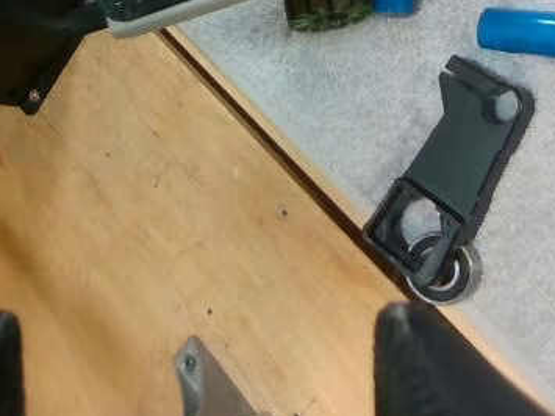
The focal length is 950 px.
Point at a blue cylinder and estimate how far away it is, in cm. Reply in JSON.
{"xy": [549, 33], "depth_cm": 38.5}
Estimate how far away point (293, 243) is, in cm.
46.8
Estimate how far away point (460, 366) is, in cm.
9.0
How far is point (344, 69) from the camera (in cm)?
45.9
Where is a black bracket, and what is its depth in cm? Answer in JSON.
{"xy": [455, 172], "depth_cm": 40.6}
